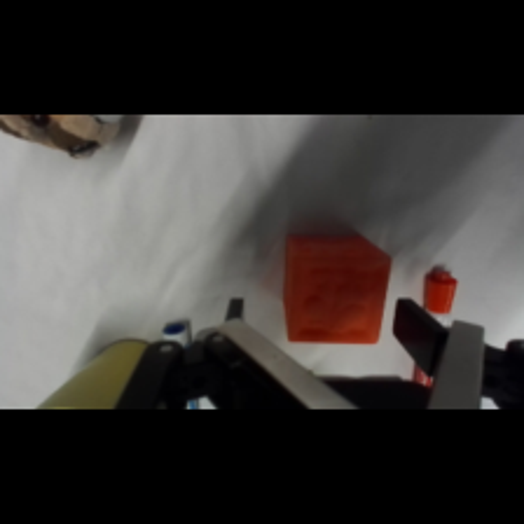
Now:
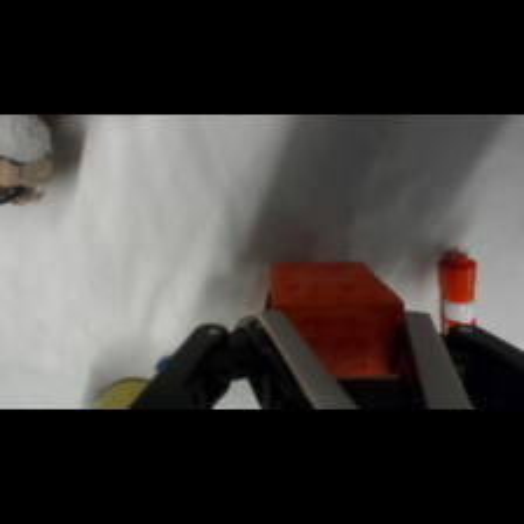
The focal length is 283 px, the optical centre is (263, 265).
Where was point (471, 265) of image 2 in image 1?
[452, 282]
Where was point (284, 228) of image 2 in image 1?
[304, 223]
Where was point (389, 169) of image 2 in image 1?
[400, 190]
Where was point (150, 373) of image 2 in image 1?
[154, 336]
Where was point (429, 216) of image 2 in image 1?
[425, 235]
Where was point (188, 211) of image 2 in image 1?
[223, 194]
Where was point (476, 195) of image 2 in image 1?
[464, 225]
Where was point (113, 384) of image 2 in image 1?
[115, 343]
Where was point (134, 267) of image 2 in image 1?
[163, 235]
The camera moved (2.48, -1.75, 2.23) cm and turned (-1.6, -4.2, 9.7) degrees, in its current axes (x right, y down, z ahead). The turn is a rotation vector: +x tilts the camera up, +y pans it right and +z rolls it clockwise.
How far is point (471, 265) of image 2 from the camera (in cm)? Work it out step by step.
Match in image 1: (452, 282)
Lens distortion: small
Corrected for the turn = (452, 282) rotated by (1.6, 4.2, -9.7) degrees = (483, 239)
Shift in y = 239 − 265 = -26 px
Pixels from centre = 239 − 265 = -26 px
Depth = (focal length × move down − pixels from centre × move ahead) ÷ shift = (283 × (-1.75) − (-26) × 2.23) ÷ (-26) = (-495.25 − (-57.98)) ÷ (-26) = -437.27 ÷ (-26) = 16.8 cm
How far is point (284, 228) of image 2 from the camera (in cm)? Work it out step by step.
Match in image 1: (304, 223)
Lens distortion: small
Corrected for the turn = (304, 223) rotated by (1.6, 4.2, -9.7) degrees = (317, 206)
Shift in x = 317 − 284 = 33 px
Pixels from centre = 317 − 263 = 54 px
Depth = (focal length × move right − pixels from centre × move ahead) ÷ shift = (283 × 2.48 − 54 × 2.23) ÷ 33 = (701.84 − 120.42) ÷ 33 = 581.42 ÷ 33 = 17.6 cm
